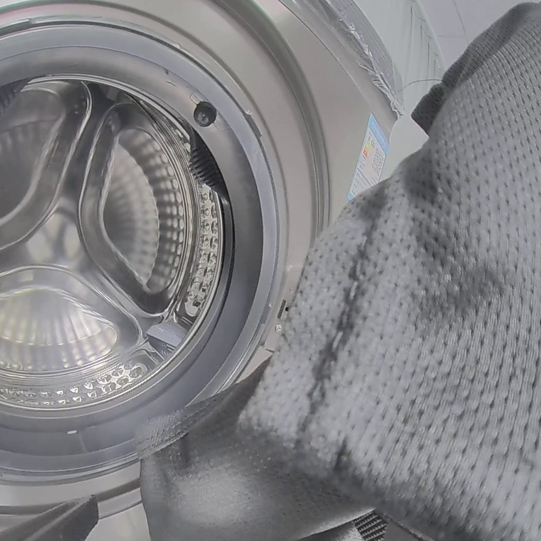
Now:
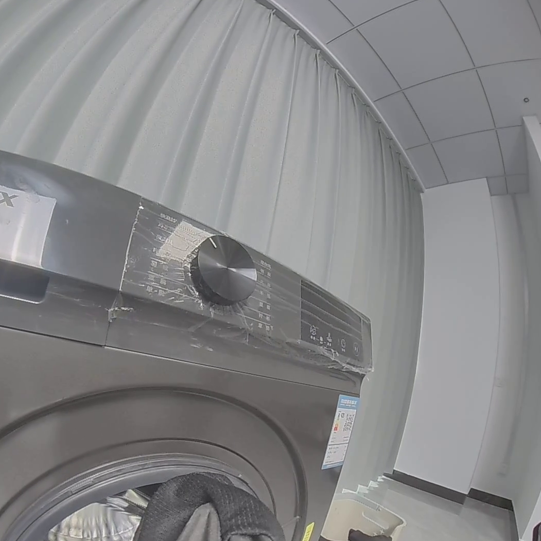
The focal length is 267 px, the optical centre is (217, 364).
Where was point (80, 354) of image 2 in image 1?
out of view
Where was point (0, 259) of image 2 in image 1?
out of view
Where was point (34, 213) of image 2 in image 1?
out of view
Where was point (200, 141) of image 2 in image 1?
out of view
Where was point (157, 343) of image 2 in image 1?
out of view
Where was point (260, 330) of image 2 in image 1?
out of view
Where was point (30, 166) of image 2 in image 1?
out of view
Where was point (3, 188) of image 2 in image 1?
out of view
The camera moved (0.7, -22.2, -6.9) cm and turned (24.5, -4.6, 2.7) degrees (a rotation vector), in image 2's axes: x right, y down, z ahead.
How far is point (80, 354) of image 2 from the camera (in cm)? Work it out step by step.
Match in image 1: out of view, so can't triangulate
Depth by eye ≈ 17.5 cm
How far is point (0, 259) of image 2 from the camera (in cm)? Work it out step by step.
Match in image 1: out of view, so can't triangulate
Depth by eye ≈ 13.0 cm
